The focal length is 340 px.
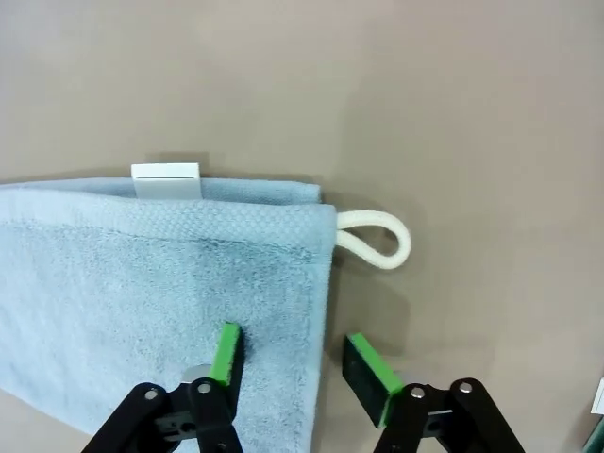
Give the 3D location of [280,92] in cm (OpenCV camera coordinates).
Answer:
(-0.8, -5.1, 11.6)

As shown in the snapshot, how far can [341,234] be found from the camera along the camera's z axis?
0.409 feet

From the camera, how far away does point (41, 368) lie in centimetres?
19.0

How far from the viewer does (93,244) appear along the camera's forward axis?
0.145 meters

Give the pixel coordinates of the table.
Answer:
[453,105]

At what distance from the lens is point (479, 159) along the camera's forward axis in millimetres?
114

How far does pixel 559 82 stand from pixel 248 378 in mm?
191

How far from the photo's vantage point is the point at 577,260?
11.9 centimetres

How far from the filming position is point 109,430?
0.233ft

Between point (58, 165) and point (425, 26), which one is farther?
point (58, 165)

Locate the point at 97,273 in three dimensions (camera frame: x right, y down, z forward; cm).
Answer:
(-10.4, 2.0, 15.1)

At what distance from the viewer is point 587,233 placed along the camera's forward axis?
114 mm

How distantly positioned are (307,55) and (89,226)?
0.125 metres

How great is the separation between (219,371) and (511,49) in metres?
0.155

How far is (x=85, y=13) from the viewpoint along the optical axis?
0.367 ft

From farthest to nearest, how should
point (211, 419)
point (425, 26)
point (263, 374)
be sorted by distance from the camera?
1. point (263, 374)
2. point (425, 26)
3. point (211, 419)

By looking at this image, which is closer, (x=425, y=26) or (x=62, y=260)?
(x=425, y=26)

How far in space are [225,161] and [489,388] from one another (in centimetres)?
16.4
